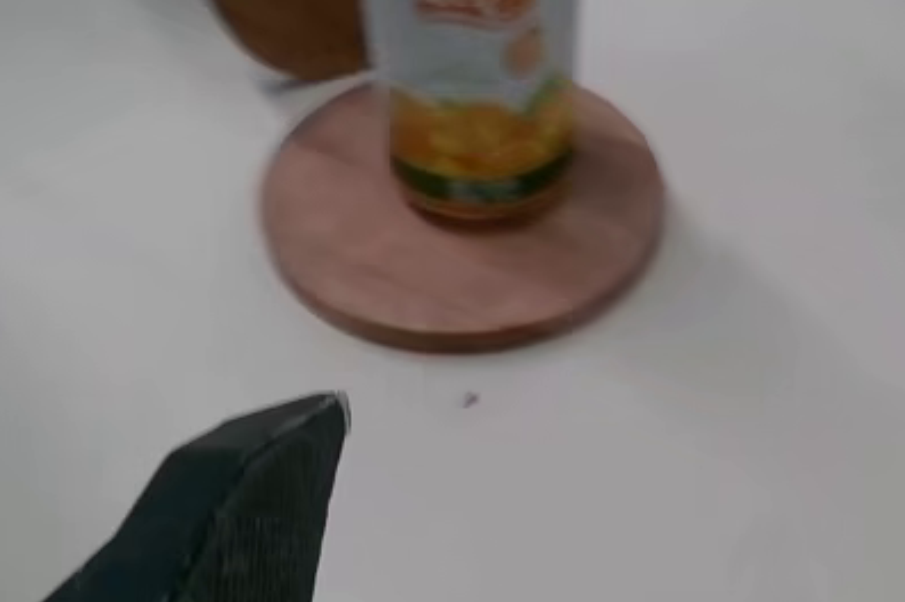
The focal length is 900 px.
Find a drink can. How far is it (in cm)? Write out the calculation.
Pixel: (468, 14)
Edge pixels: (363, 10), (577, 10)
Size in the image = 577 - 363 = 214 px
Actual size ≈ 6.2 cm
Depth = focal length * actual size / size in the image = 900 * 6.2 / 214 = 26.1 cm
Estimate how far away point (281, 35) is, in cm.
35.3
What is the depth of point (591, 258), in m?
0.302
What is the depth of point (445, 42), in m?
0.252
